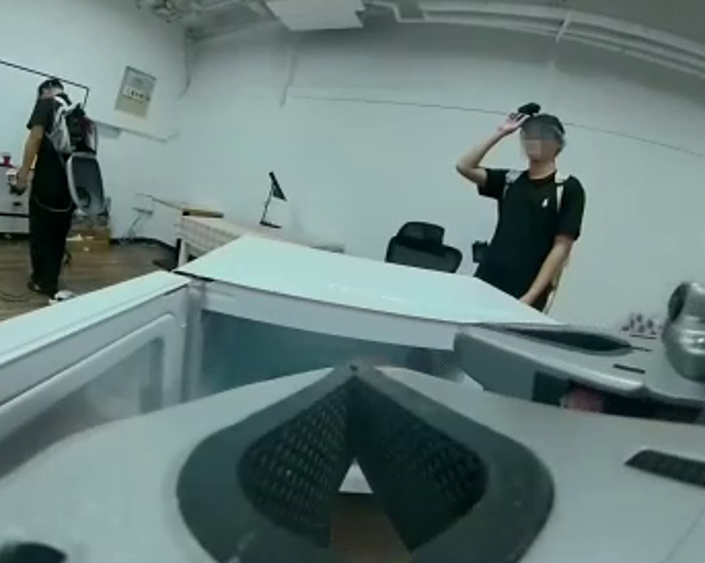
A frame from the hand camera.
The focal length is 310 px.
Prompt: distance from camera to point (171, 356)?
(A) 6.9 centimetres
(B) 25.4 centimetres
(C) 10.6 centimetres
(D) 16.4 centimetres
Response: (B) 25.4 centimetres

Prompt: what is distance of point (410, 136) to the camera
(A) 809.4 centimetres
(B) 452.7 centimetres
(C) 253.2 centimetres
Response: (C) 253.2 centimetres

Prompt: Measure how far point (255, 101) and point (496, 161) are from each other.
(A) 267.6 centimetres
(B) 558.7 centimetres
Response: (A) 267.6 centimetres

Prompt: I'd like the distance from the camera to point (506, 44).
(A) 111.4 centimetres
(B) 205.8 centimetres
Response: (B) 205.8 centimetres

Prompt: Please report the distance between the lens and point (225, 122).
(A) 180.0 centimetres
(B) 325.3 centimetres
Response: (B) 325.3 centimetres

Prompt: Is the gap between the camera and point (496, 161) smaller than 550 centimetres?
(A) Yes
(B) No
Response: (A) Yes

